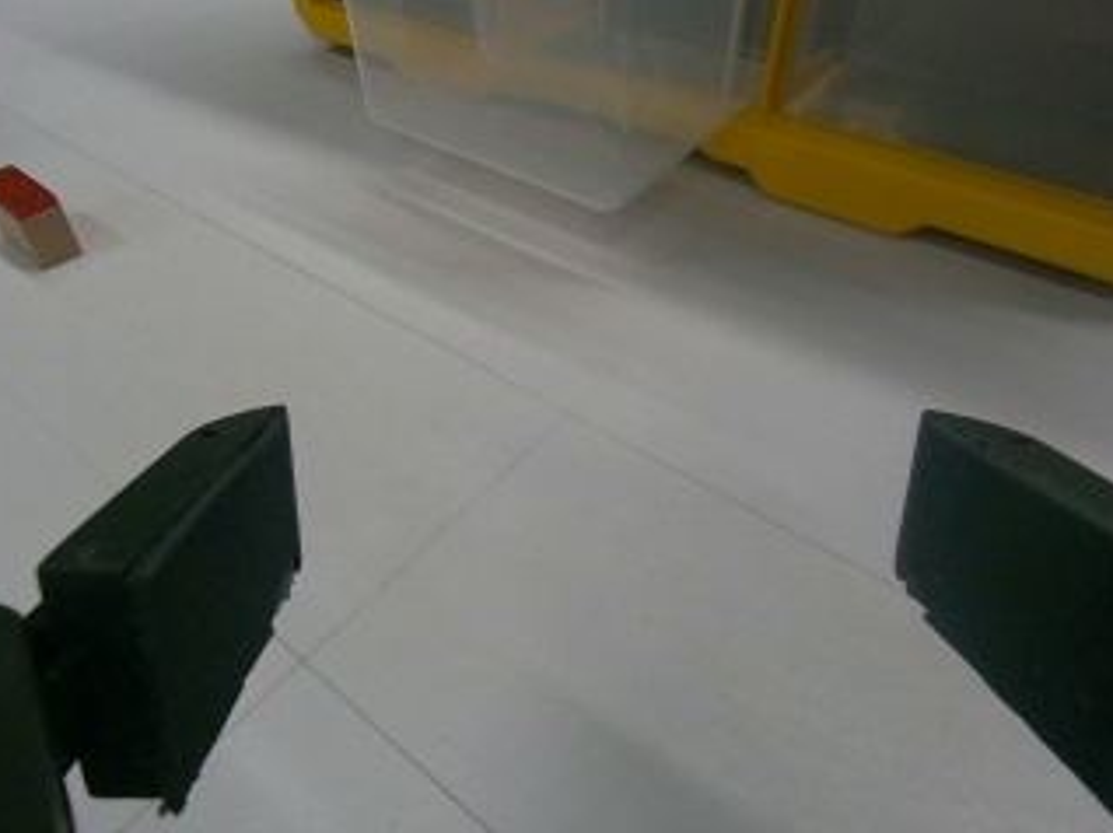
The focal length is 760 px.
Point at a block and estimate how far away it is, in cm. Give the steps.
Pixel: (26, 211)
Opposite edges: (2, 168), (57, 265)
Size in pixels = √((57 - 2)² + (265 - 168)²) = 112 px
Real size ≈ 4.1 cm
Depth = focal length × real size / size in pixels = 760 × 4.1 / 112 = 27.8 cm
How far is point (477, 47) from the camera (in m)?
0.229
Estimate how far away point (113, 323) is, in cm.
24.7
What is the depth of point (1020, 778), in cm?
14.4
